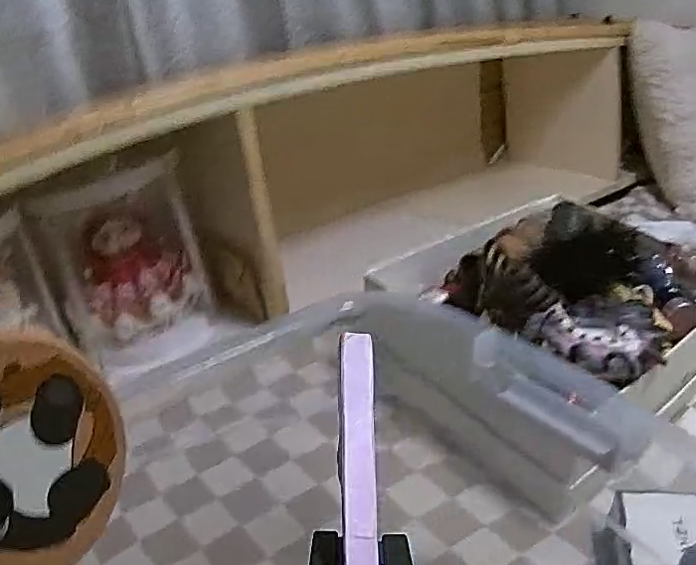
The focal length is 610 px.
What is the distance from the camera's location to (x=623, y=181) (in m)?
1.028

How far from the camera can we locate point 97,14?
2.373 feet

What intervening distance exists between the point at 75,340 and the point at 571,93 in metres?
0.890

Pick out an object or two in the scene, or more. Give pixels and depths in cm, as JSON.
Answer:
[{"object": "coaster", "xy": [1, 463], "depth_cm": 16.4}, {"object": "bin", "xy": [652, 438], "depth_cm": 23.8}, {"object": "thin purple-brown square card", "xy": [359, 468], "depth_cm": 10.5}]

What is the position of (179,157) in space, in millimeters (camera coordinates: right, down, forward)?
(-184, -143, 655)

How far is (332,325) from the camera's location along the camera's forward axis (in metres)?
0.345

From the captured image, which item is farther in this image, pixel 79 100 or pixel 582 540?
pixel 79 100

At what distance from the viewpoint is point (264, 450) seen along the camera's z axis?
53.7 centimetres

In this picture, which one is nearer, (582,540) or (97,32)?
(582,540)

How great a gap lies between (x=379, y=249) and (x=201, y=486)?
443 millimetres

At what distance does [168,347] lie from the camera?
65.3 cm

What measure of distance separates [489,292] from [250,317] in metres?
0.285

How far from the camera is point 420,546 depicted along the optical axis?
16.98 inches

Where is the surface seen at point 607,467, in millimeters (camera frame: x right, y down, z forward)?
(123, 84, 262)

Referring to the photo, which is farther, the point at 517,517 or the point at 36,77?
the point at 36,77

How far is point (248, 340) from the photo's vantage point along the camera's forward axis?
0.320 m

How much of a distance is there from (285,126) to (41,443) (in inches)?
29.89

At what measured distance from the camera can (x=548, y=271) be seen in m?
0.549
